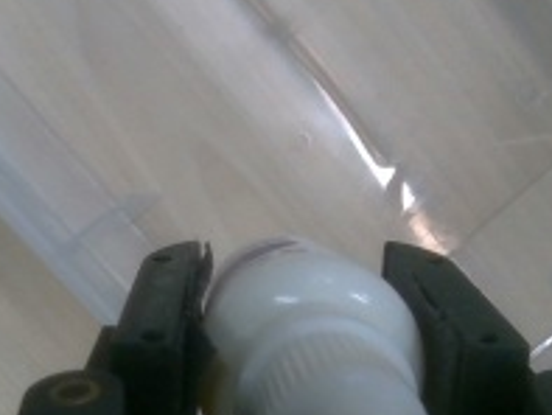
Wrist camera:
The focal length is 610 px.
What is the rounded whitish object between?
It is between the two dark fingers of the gripper.
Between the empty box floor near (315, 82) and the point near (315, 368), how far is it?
17.9 cm
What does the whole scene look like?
Two dark gripper fingers reach in from the bottom of the view, with a glossy, rounded whitish object between them. Beyond them is a clear plastic container, and a pale, wood-like surface shows through it.
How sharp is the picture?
Soft and slightly blurry
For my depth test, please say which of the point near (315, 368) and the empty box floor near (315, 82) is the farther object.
The empty box floor
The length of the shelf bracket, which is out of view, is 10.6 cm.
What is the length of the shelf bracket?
10.6 cm
